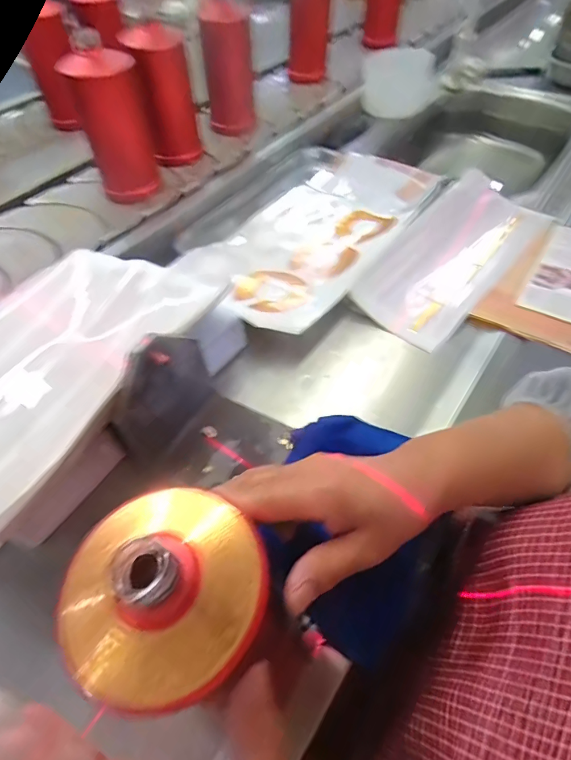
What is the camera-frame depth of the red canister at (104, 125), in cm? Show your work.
Edge pixels: (88, 48), (148, 197)
Actual size parallel to the image plane ≈ 22.2 cm
Size in the image = √((148 - 88)² + (197 - 48)²) = 161 px
Focal length ≈ 430 px
Depth = focal length · actual size / size in the image = 430 · 22.2 / 161 = 59.3 cm
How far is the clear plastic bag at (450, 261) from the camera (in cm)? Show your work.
Edge pixels: (503, 197), (384, 330)
Actual size parallel to the image plane ≈ 22.9 cm
Size in the image = √((503 - 384)² + (330 - 197)²) = 178 px
Depth = focal length · actual size / size in the image = 430 · 22.9 / 178 = 55.3 cm
